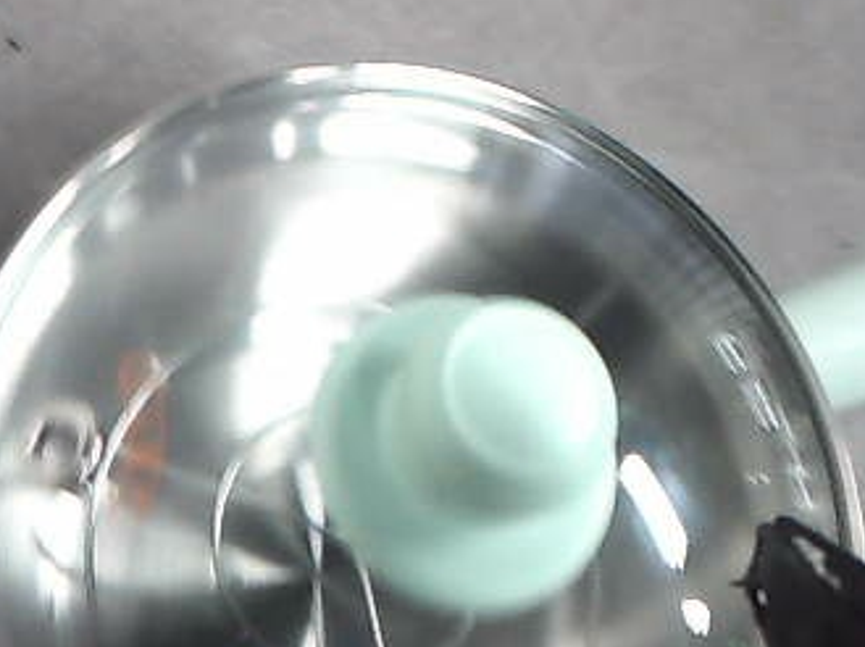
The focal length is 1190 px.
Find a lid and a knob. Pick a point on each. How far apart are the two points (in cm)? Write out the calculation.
Lid: pixel (403, 514), depth ≈ 17.5 cm
Knob: pixel (469, 445), depth ≈ 16.2 cm
Offset in the image plane ≈ 1.5 cm
Depth offset = 17.5 - 16.2 = 1.3 cm
Straight-line distance = √(offset in the image plane² + depth offset²) = √(1.5² + 1.3²) = 2.0 cm
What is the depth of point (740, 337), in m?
0.228
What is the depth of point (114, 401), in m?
0.197
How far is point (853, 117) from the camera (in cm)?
45.9
